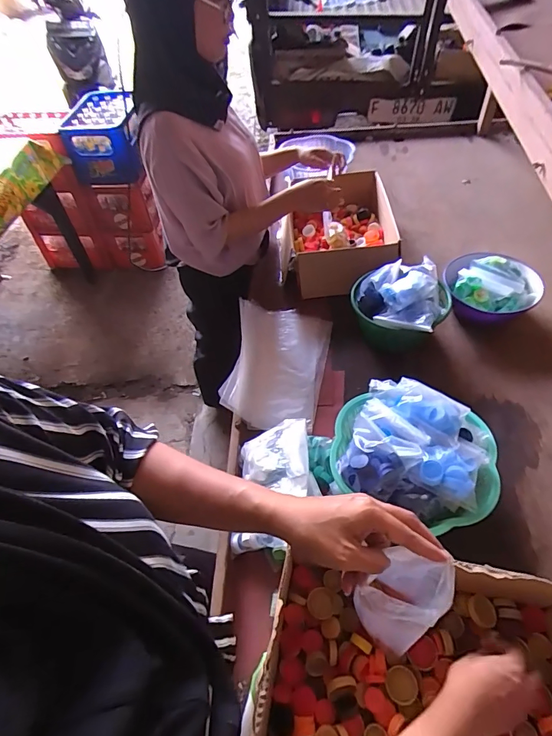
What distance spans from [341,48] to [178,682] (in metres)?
2.473

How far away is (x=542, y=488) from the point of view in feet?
2.242

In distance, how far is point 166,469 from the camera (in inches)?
16.27

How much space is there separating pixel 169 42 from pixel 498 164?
105.1 centimetres

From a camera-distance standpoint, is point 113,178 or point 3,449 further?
point 113,178

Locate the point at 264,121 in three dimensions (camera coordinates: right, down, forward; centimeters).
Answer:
(-6.5, -140.0, 228.9)

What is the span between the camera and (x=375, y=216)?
3.757 ft

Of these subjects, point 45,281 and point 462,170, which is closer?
point 462,170

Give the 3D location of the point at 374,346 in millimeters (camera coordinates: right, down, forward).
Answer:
(224, -49, 917)

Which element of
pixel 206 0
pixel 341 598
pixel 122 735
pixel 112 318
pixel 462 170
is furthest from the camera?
pixel 112 318

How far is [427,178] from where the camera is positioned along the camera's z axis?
4.450ft

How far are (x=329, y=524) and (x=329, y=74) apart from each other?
2348mm

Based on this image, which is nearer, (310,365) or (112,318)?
(310,365)

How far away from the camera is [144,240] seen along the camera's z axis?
6.786 ft

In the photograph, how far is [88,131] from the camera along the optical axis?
1707mm

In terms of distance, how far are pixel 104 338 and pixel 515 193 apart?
179.2 centimetres

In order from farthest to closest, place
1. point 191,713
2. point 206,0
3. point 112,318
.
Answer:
point 112,318
point 206,0
point 191,713

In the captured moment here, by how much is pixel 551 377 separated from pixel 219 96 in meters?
0.908

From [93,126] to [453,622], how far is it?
2.079m

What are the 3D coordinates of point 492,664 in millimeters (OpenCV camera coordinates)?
(246, 337, 458)

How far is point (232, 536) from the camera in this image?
647mm

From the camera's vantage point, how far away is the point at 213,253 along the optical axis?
3.081ft

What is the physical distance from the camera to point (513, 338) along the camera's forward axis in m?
0.898
